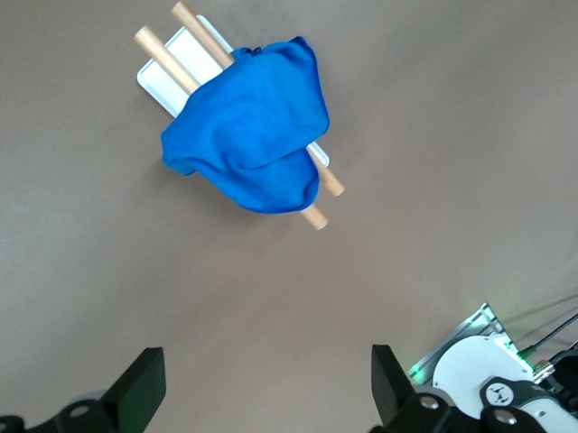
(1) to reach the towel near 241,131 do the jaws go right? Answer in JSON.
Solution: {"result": false}
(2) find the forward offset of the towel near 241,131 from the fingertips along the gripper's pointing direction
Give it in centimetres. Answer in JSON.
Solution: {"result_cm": 15.3}
